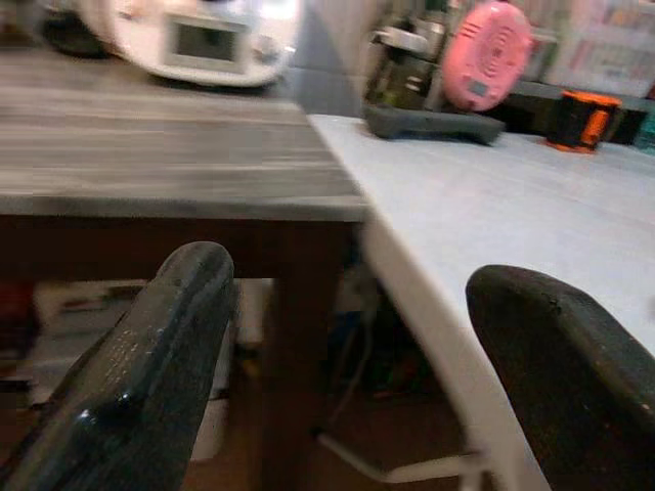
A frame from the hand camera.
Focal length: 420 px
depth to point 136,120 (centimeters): 46.0
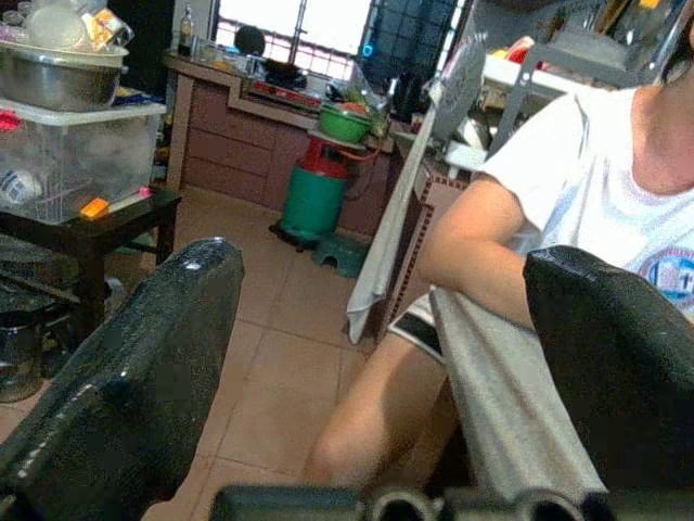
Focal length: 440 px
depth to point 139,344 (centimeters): 6.1
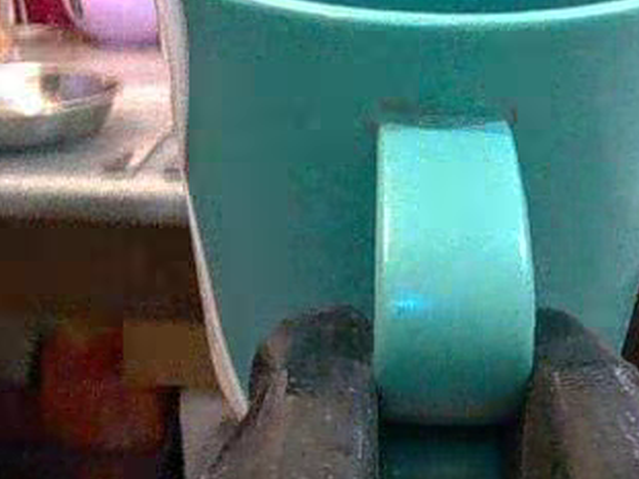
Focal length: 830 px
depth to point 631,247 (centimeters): 11.6
